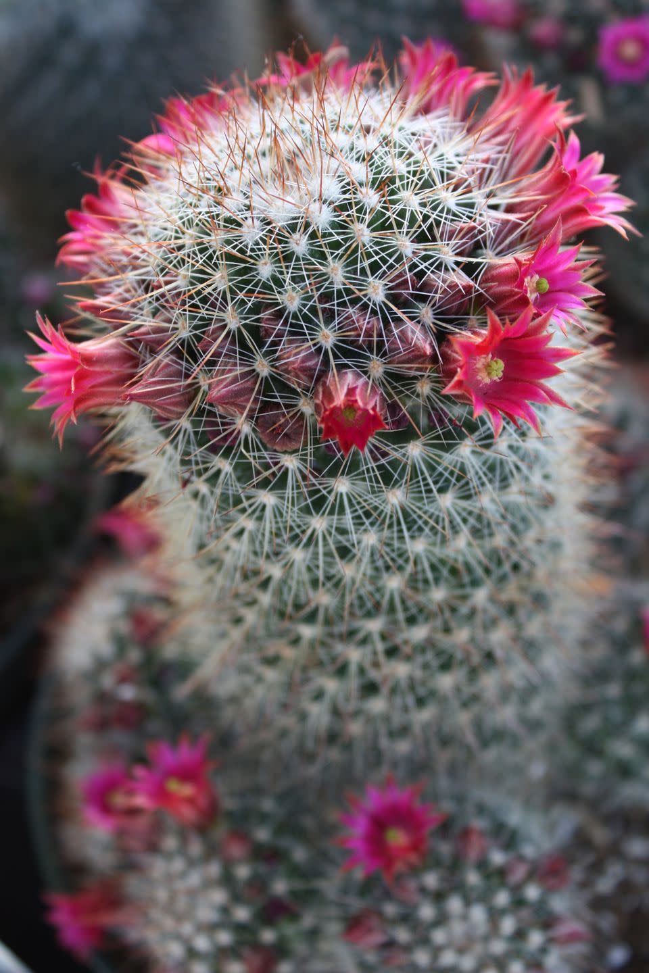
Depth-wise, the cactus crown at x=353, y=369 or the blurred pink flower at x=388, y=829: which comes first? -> the cactus crown
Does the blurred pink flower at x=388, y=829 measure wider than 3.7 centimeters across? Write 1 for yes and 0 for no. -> 0
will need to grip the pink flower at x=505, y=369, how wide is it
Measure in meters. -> about 0.016 meters
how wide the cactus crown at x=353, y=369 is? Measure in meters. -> about 0.072 meters
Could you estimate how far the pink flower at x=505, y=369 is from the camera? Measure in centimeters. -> about 12.8 centimeters
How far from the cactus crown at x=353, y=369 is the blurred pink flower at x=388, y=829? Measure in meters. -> about 0.076 meters
